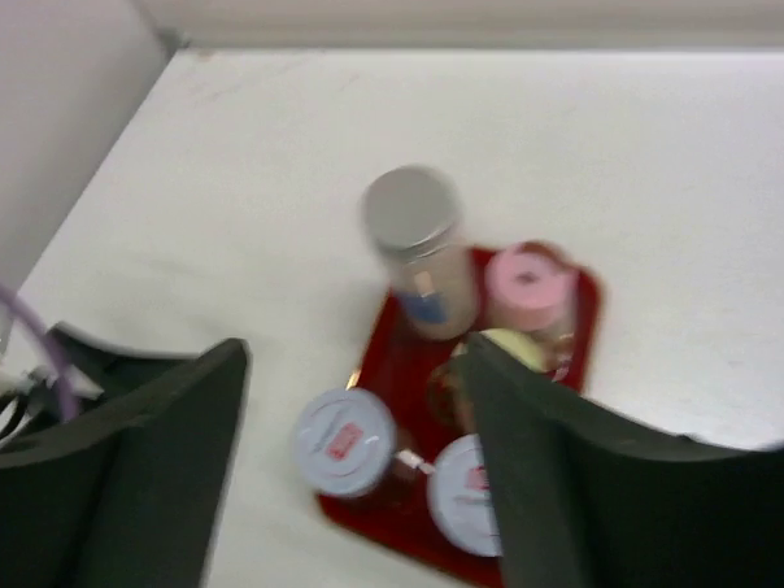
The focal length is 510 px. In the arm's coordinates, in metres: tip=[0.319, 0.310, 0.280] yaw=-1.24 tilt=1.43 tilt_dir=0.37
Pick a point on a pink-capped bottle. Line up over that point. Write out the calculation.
Pink-capped bottle: at (526, 283)
Going straight down, the gripper lands at: (441, 460)
Gap right in the picture ≈ 0.060 m
Gap up in the picture ≈ 0.095 m
Picture right, in the arm's axes = (cos(yaw), sin(yaw)) = (cos(-1.24), sin(-1.24)) = (0.325, -0.946)
Picture up, in the arm's axes = (-sin(yaw), cos(yaw)) = (0.946, 0.325)
Move = gap right × picture right + gap up × picture up = 0.060 × (0.325, -0.946) + 0.095 × (0.946, 0.325) = (0.109, -0.026) m
New position = tip + move = (0.319, 0.310) + (0.109, -0.026) = (0.428, 0.284) m
Distance to move = √(0.109² + (-0.026)²) = 0.112 m
Lined up before moving (within 0.02 m)? 0.112 ≥ 0.02, so no
